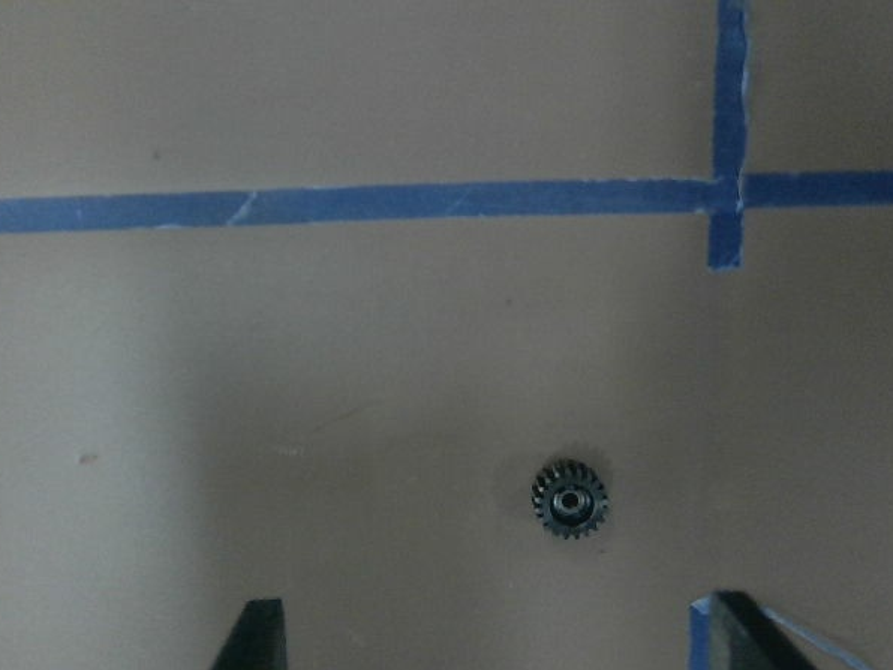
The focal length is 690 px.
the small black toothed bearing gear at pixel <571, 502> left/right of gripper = right
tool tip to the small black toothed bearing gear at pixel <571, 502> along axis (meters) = 0.053
